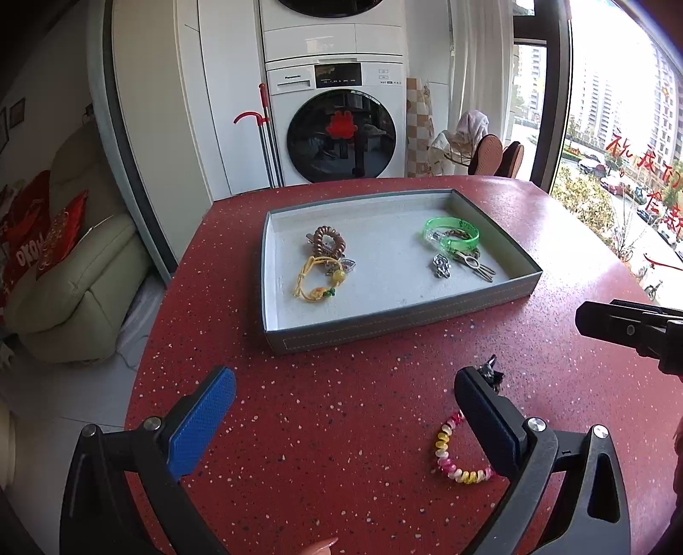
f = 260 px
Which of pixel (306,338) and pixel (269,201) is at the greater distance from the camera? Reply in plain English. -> For pixel (306,338) versus pixel (269,201), the deeper object is pixel (269,201).
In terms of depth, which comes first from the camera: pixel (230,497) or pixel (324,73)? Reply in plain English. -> Comparing how far pixel (230,497) and pixel (324,73) are from the camera, the nearer is pixel (230,497).
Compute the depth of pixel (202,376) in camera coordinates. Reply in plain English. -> The z-distance from the camera to pixel (202,376) is 8.3 in.
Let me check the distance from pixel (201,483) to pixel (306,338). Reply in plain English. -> The real-world distance between pixel (201,483) and pixel (306,338) is approximately 6.0 in.
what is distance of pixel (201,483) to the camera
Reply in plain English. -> Looking through the camera, pixel (201,483) is about 5.5 in away.
